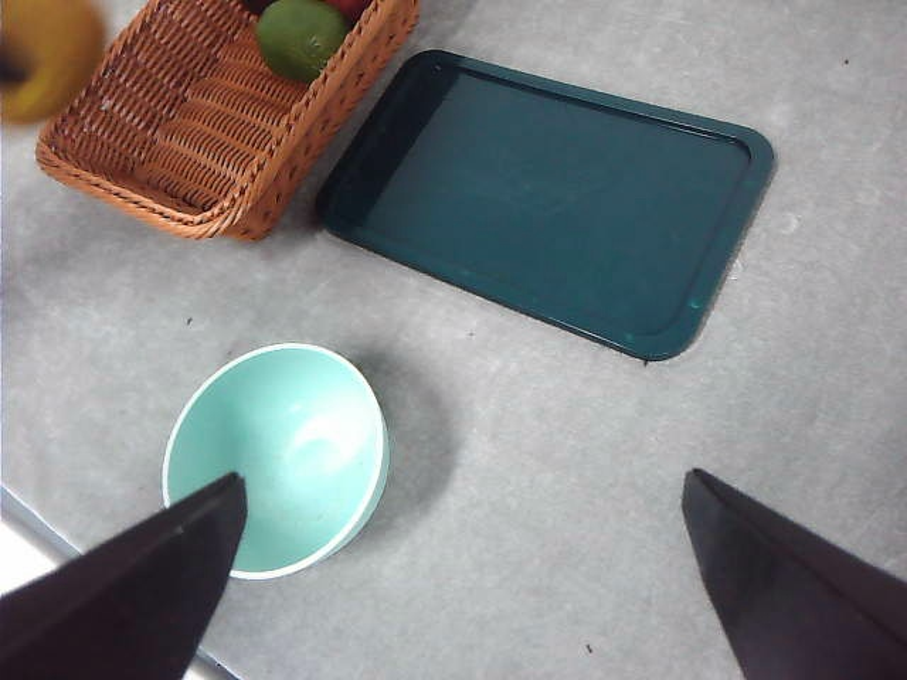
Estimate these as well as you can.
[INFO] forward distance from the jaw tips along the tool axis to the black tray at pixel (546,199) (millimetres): 312
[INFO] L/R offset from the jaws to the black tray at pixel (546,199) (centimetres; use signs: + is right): 5.2
